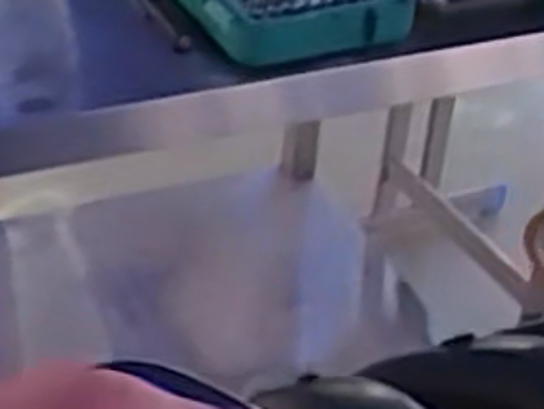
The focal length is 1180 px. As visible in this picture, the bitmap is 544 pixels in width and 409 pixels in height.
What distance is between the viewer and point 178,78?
3.784ft

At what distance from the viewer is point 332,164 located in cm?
209.2

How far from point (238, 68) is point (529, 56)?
1.022 feet

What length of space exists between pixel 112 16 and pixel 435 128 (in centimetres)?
104.6

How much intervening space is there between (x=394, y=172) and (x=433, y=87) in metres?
0.852

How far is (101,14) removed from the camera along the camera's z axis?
4.259 ft

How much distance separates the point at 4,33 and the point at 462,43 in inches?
18.42

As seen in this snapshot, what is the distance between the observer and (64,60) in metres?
1.203

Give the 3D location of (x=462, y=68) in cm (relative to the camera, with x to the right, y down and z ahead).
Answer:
(18.7, -13.5, 121.5)

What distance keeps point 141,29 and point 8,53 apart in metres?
0.142

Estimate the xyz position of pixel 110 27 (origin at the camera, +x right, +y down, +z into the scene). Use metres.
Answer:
(-0.173, -0.190, 1.263)

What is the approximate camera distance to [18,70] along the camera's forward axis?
1.123 metres

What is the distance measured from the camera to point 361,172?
6.855 ft

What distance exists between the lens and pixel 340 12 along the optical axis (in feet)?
3.757

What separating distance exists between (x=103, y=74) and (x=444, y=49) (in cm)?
34.0

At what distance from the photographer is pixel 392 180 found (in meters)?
2.083

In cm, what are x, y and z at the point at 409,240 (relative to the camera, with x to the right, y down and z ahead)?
(24.0, 6.3, 213.4)

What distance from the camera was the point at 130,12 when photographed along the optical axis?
1.284 meters
